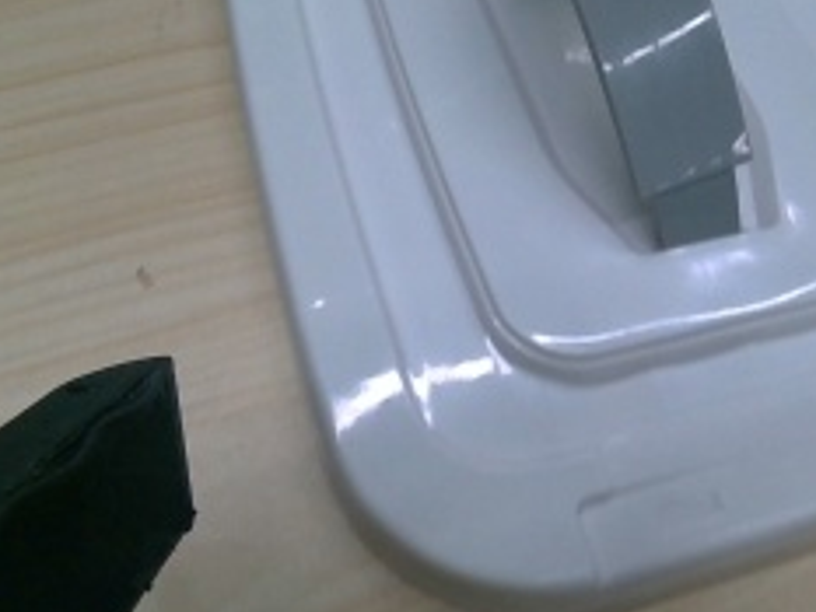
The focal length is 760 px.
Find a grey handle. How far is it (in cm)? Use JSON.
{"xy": [656, 75], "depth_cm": 14.4}
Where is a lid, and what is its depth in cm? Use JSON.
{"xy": [446, 400], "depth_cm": 14.1}
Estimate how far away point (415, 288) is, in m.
0.15
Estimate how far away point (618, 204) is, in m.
0.16
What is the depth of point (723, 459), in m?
0.14
